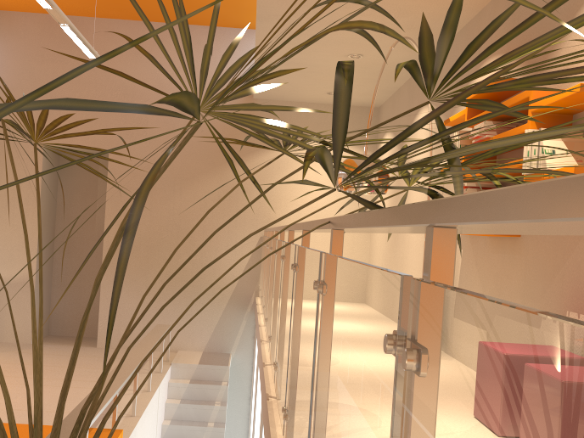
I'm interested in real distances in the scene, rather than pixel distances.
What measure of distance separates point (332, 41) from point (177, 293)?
18.0ft

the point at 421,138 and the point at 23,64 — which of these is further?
the point at 23,64

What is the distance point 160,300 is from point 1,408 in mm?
3611

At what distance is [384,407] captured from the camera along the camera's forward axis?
93 cm

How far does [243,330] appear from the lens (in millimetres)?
9878

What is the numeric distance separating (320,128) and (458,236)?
322 inches

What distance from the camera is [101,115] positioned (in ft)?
32.2

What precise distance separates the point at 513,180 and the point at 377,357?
3.39 ft

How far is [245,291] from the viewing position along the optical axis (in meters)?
9.89

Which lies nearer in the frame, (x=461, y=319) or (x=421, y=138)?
(x=461, y=319)

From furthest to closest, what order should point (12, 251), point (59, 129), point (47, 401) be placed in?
point (12, 251), point (47, 401), point (59, 129)

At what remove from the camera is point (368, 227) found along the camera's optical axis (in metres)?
1.30

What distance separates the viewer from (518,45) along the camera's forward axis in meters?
4.80

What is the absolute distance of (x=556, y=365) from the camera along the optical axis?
435 mm

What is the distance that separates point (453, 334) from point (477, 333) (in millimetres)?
66

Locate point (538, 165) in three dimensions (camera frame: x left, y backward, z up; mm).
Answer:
(-1187, -3665, 254)

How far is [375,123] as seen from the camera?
1003cm

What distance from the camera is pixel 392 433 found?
0.88 metres

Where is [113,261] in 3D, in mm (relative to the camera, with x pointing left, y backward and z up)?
(2340, -9795, -551)

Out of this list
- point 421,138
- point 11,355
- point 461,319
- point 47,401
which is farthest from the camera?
point 11,355

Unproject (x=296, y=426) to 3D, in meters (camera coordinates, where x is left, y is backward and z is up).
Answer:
(-0.01, -2.24, -0.62)

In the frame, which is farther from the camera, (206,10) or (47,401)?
(206,10)

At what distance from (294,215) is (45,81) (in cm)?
367
